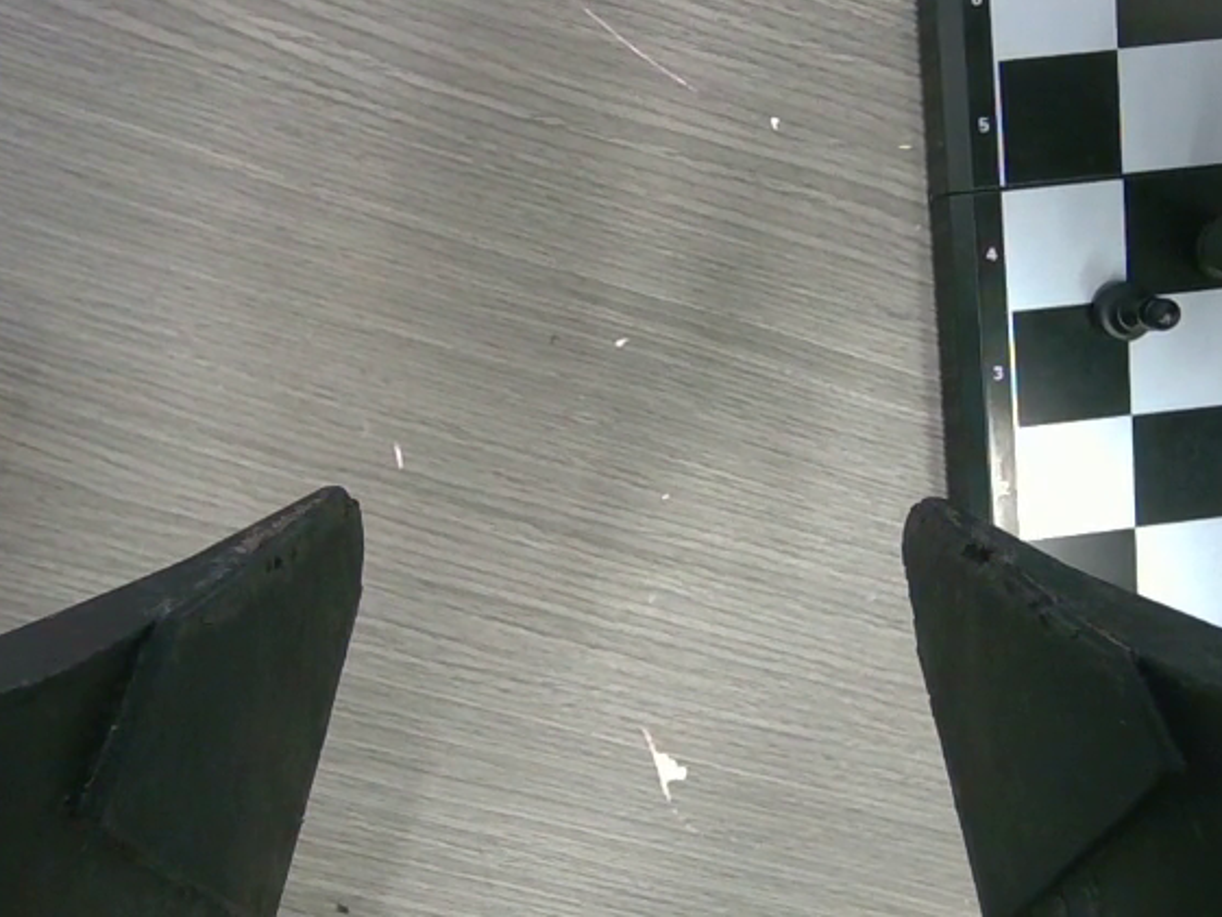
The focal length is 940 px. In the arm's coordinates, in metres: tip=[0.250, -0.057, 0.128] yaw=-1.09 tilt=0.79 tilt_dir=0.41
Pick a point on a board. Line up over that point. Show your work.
Board: pixel (1175, 33)
Spot straight below the gripper: (609, 426)
Offset right in the picture ≈ 0.145 m
Offset up in the picture ≈ 0.104 m
Picture right, in the arm's axes = (cos(yaw), sin(yaw)) = (cos(-1.09), sin(-1.09)) = (0.462, -0.887)
Picture up, in the arm's axes = (-sin(yaw), cos(yaw)) = (0.887, 0.462)
Move = offset right * picture right + offset up * picture up = 0.145 * (0.462, -0.887) + 0.104 * (0.887, 0.462) = (0.159, -0.081) m
New position = tip + move = (0.250, -0.057) + (0.159, -0.081) = (0.409, -0.138) m
Length of the move = sqrt(0.159^2 + (-0.081)^2) = 0.178 m
Lined up before moving (within 0.02 m)? 0.178 >= 0.02, so no
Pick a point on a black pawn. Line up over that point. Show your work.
Black pawn: pixel (1131, 312)
Spot straight below the gripper: (609, 426)
Offset right in the picture ≈ 0.134 m
Offset up in the picture ≈ 0.032 m
Picture right, in the arm's axes = (cos(yaw), sin(yaw)) = (cos(-1.09), sin(-1.09)) = (0.462, -0.887)
Picture up, in the arm's axes = (-sin(yaw), cos(yaw)) = (0.887, 0.462)
Move = offset right * picture right + offset up * picture up = 0.134 * (0.462, -0.887) + 0.032 * (0.887, 0.462) = (0.090, -0.104) m
New position = tip + move = (0.250, -0.057) + (0.090, -0.104) = (0.340, -0.161) m
Length of the move = sqrt(0.090^2 + (-0.104)^2) = 0.138 m
Lined up before moving (within 0.02 m)? 0.138 >= 0.02, so no
